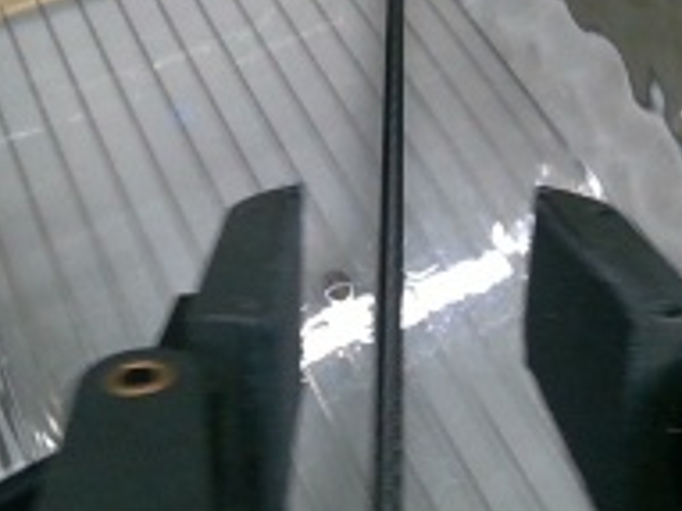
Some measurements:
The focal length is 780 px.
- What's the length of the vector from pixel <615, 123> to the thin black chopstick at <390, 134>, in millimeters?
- about 56 millimeters
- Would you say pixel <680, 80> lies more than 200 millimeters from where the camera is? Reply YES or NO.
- NO
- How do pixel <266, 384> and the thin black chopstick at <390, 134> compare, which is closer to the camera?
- pixel <266, 384>
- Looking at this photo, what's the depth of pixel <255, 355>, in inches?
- about 3.0 inches
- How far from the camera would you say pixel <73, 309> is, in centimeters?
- about 18.0 centimeters
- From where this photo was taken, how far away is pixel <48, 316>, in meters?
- about 0.179 meters
